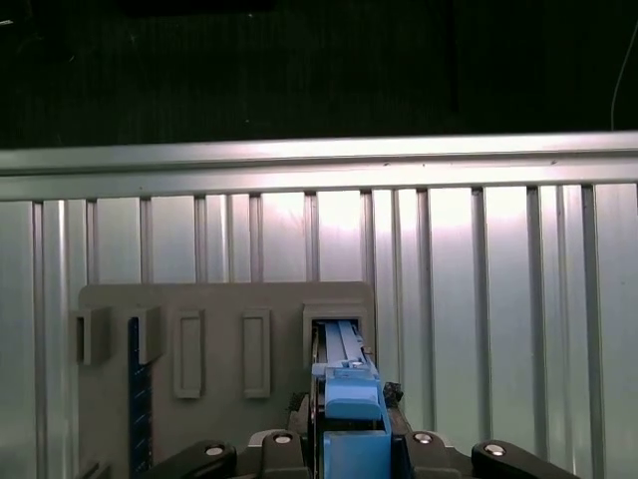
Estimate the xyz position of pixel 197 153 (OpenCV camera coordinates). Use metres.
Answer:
(-0.086, -0.064, 0.280)

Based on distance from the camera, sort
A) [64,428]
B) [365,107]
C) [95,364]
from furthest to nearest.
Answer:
[365,107]
[64,428]
[95,364]

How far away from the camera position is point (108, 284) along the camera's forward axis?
27.5 centimetres

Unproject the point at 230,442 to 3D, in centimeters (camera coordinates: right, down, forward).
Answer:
(-6.1, 13.7, 27.0)

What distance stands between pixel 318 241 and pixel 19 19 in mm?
1322

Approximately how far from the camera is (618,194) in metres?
0.280

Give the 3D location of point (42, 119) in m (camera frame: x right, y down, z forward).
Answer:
(-0.782, -0.352, 1.101)

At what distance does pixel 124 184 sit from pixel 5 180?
0.284 feet

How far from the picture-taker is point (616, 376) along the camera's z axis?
0.913ft

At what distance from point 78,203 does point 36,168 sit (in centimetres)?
3.9

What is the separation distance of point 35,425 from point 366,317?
24.8 centimetres

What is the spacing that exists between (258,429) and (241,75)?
1.033 metres

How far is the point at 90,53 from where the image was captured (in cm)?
109.8

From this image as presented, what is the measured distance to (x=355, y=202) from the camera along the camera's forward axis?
28.1 centimetres

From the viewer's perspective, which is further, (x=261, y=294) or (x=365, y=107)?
(x=365, y=107)

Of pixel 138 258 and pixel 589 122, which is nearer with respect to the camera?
pixel 138 258

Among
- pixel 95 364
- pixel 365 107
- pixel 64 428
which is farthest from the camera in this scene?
pixel 365 107

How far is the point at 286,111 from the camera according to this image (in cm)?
109.1

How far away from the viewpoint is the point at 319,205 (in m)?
0.281

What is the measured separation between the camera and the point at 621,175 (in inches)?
11.01

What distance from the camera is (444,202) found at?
0.282m

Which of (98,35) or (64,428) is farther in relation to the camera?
(98,35)

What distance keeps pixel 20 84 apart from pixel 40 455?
1202 mm
